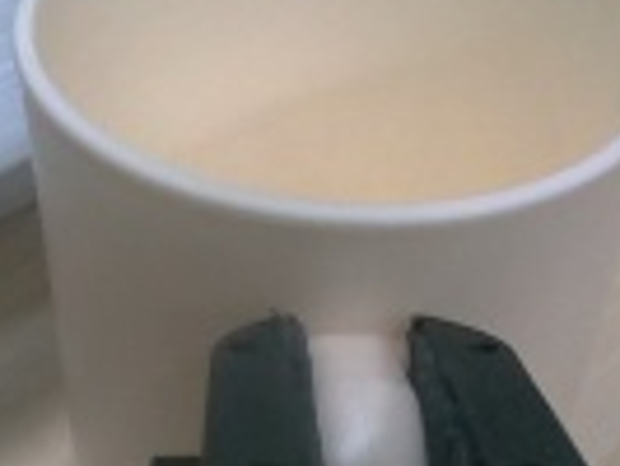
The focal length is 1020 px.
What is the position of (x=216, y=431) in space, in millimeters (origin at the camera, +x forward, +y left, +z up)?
(82, 8, -16)

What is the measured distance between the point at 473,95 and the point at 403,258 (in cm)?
9.2

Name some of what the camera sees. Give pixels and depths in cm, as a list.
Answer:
- mug (351, 132): 19.7 cm
- handle (370, 459): 8.9 cm

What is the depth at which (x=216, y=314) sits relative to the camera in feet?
0.367

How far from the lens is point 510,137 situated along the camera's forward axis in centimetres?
18.3

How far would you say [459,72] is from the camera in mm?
186

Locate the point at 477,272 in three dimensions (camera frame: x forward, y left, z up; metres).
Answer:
(0.106, -0.017, -0.004)

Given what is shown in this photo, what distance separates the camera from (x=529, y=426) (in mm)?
83

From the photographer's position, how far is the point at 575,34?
167 millimetres

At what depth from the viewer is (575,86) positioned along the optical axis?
169 mm

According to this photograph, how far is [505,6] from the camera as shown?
0.580 feet

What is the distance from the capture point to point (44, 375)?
19.8 centimetres
